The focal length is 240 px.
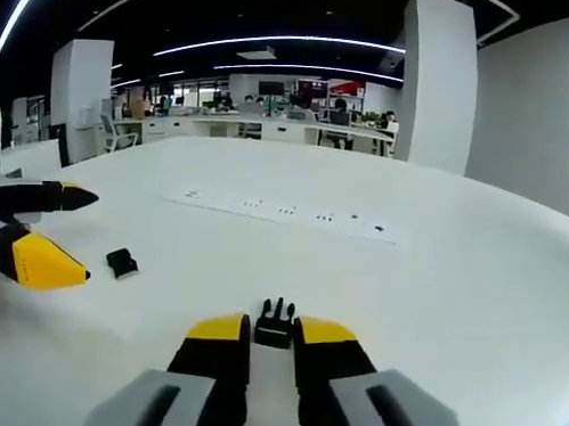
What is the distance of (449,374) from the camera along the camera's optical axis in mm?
99

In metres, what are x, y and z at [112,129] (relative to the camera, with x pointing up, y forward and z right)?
(1.136, 2.468, -2.255)

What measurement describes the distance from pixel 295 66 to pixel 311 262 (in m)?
5.45

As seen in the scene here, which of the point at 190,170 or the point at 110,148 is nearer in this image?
the point at 190,170

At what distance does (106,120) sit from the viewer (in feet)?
8.19

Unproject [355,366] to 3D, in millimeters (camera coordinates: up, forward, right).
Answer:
(-56, 74, 27)

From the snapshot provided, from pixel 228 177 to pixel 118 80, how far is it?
6.22 meters

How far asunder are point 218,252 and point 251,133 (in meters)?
2.64

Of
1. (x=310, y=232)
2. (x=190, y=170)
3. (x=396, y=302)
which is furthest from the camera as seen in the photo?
(x=190, y=170)

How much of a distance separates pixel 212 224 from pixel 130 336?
0.14m

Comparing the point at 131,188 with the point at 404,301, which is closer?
the point at 404,301

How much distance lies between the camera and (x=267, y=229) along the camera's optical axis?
0.24 meters

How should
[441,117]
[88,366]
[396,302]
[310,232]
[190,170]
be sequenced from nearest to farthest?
[88,366]
[396,302]
[310,232]
[190,170]
[441,117]

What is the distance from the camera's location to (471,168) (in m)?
2.28

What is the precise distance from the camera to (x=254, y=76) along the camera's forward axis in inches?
175.73

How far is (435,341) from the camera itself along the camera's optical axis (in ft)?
0.41

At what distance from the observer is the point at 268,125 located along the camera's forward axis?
83.42 inches

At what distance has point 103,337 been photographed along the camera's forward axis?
0.343ft

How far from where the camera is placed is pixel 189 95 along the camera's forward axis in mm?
4553

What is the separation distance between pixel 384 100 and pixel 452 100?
8.962 feet

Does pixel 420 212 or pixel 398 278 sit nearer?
pixel 398 278

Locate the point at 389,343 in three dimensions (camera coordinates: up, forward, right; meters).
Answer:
(-0.081, 0.126, 0.067)

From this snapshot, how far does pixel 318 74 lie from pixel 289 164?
5068 mm
